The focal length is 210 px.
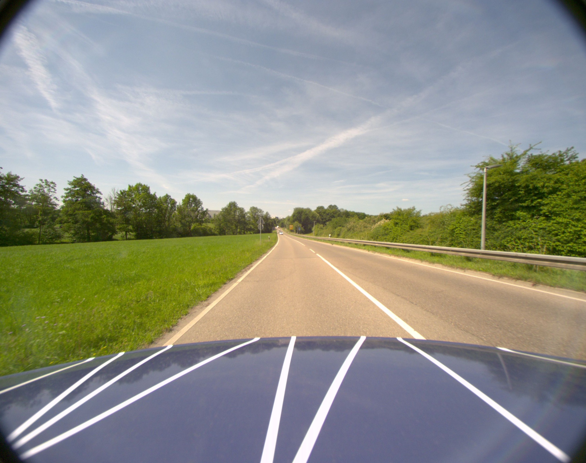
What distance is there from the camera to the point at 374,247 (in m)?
15.8

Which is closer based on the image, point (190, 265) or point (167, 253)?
point (190, 265)

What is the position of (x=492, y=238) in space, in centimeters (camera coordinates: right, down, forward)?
(1096, 28, 1135)

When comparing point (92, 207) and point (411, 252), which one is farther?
point (92, 207)

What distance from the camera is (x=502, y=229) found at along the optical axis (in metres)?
10.9

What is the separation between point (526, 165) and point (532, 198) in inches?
68.4

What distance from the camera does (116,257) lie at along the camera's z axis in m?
13.2

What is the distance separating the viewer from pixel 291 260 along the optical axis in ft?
39.6

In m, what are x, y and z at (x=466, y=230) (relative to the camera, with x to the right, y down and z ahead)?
(10.83, -0.19, 12.96)

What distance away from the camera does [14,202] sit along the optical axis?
130ft

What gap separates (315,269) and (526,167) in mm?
11368

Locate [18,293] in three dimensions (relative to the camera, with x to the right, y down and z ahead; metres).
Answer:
(-7.09, 1.53, 5.29)

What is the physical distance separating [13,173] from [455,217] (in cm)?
6633

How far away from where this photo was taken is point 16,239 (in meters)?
37.2

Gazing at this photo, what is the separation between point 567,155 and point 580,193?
272 centimetres

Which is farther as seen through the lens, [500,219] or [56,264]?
[500,219]

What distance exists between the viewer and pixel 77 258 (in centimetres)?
1255

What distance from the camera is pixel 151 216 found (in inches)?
2807

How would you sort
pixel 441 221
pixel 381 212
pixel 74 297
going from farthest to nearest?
pixel 381 212 > pixel 441 221 > pixel 74 297

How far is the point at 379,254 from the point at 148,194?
7063cm

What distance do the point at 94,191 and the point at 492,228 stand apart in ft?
239

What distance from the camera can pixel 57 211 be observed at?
4324cm

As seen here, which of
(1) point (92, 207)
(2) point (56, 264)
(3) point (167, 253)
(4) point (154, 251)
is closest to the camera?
(2) point (56, 264)
